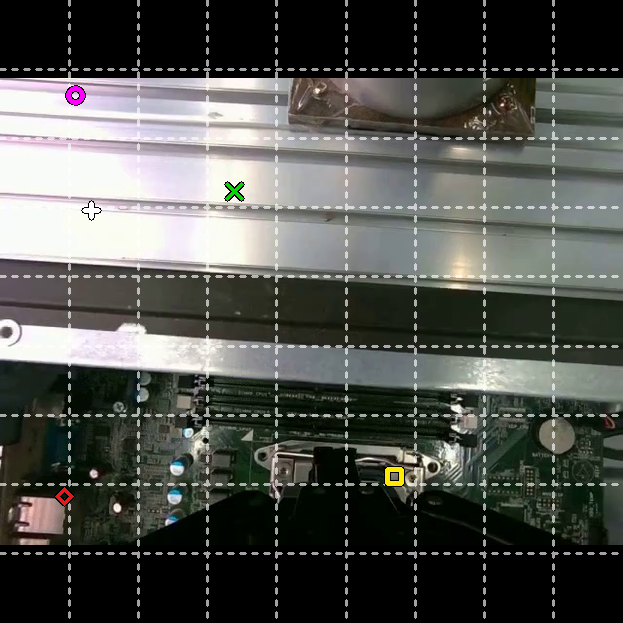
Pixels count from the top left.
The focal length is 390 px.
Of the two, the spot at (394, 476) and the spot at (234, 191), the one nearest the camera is the spot at (394, 476).
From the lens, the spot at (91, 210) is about 9.9 inches away.
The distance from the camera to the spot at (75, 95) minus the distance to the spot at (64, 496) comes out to 2.8 inches.
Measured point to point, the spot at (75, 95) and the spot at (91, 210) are 3.1 inches apart.
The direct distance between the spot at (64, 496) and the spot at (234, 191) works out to 7.7 inches.
